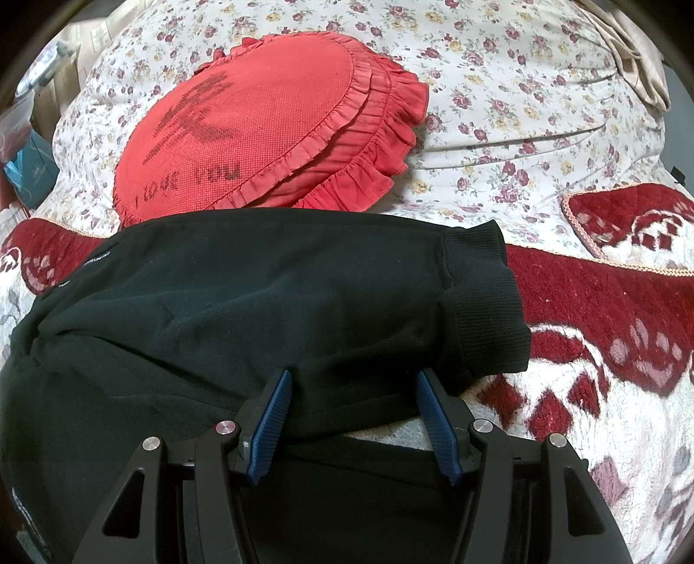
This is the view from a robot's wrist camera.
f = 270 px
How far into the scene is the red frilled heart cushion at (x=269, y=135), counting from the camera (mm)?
around 190 millimeters

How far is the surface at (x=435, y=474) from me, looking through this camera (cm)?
around 8.6 centimeters

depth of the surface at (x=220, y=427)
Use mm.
around 73 millimeters

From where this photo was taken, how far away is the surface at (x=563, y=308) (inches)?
around 5.3 inches

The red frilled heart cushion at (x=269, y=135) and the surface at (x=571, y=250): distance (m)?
around 0.322 meters

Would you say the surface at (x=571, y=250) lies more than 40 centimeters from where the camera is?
no

